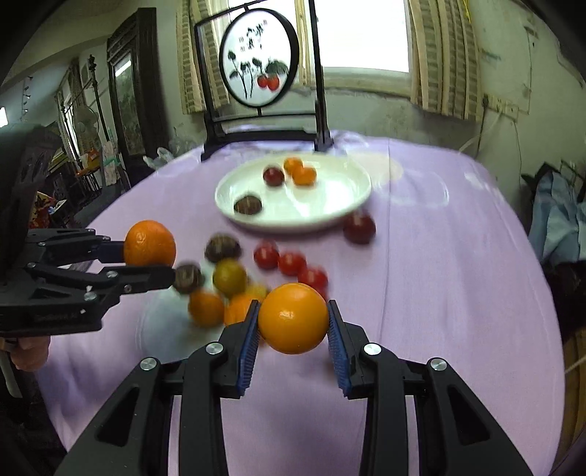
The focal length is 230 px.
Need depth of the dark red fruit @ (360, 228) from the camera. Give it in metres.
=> About 0.264 metres.
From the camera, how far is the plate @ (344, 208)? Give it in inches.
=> Estimated at 10.9 inches.
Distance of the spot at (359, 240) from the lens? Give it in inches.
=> Somewhere near 10.7 inches.
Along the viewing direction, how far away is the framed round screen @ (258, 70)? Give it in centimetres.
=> 42.7 centimetres or so.
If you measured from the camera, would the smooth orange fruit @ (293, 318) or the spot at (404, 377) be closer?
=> The spot at (404, 377) is the nearer one.
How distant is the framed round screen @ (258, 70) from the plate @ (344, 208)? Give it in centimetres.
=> About 45.0 centimetres.
